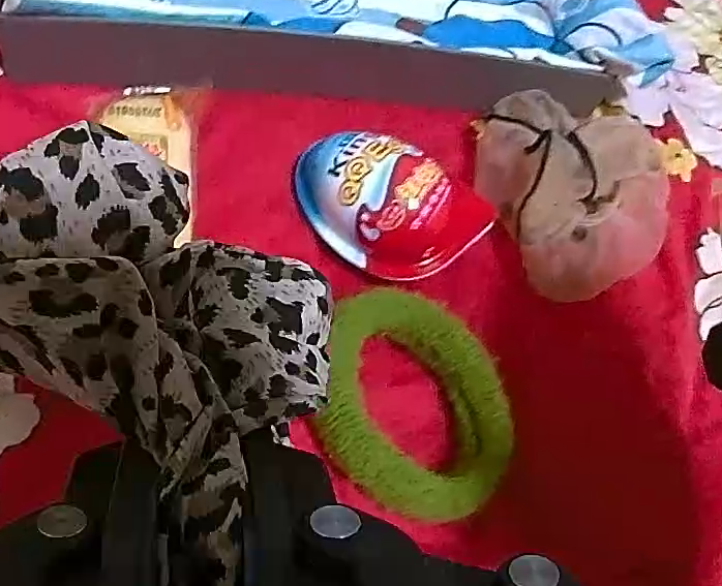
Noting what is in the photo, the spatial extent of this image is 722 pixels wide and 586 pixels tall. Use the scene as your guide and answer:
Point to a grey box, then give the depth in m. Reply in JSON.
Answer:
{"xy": [299, 62], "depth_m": 0.256}

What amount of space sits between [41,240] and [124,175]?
19 mm

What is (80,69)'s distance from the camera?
232mm

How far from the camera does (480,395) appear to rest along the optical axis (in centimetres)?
21.7

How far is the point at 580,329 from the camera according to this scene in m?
0.251

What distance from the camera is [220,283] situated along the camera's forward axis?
0.355ft

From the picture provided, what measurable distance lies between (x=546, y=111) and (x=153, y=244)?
0.672 feet

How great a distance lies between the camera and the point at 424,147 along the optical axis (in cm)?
28.0

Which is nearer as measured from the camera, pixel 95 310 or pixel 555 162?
pixel 95 310

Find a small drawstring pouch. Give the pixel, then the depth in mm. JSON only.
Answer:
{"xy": [578, 196], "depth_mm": 251}

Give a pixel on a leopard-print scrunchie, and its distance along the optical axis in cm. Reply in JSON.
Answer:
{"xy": [102, 269], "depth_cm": 9.8}

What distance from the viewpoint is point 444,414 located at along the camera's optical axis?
8.64 inches

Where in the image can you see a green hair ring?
(423,403)

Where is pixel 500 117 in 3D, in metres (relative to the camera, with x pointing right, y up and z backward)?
(0.065, 0.076, -0.277)

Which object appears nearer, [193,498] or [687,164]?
[193,498]

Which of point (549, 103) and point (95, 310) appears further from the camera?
point (549, 103)

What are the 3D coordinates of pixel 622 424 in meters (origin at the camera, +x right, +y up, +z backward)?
(0.105, -0.053, -0.236)

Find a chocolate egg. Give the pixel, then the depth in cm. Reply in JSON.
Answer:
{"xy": [392, 202], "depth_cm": 22.6}

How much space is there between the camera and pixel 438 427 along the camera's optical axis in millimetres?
217

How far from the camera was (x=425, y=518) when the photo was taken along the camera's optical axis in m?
0.193

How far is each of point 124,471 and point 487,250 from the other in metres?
0.193

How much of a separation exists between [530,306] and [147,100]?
0.562 ft
